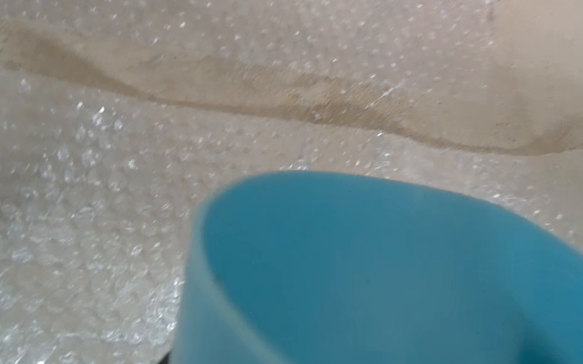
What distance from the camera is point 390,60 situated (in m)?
0.27

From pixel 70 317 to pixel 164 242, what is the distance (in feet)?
0.16

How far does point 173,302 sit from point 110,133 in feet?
0.30

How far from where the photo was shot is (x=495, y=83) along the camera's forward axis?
27.1 centimetres

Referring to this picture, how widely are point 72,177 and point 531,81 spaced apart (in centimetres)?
29.1

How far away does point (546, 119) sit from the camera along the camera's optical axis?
0.882 feet

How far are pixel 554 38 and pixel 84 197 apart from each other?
0.32m

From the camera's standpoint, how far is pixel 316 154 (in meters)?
0.26

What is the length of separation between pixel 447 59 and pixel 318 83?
0.306 ft

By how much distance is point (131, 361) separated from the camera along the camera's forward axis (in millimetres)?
235

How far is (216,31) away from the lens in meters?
0.27

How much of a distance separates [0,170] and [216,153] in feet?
0.34

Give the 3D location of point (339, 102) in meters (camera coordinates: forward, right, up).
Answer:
(0.263, 0.031, 0.048)

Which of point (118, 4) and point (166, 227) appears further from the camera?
point (118, 4)

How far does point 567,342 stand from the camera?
0.319 feet

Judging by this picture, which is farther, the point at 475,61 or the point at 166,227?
the point at 475,61

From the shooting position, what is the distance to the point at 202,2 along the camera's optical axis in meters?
0.27

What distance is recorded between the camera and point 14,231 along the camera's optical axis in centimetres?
24.3

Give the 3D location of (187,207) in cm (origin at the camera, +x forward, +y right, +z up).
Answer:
(24.9, -5.3, -1.1)

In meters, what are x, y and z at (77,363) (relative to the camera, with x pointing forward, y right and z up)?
(0.234, -0.096, -0.077)
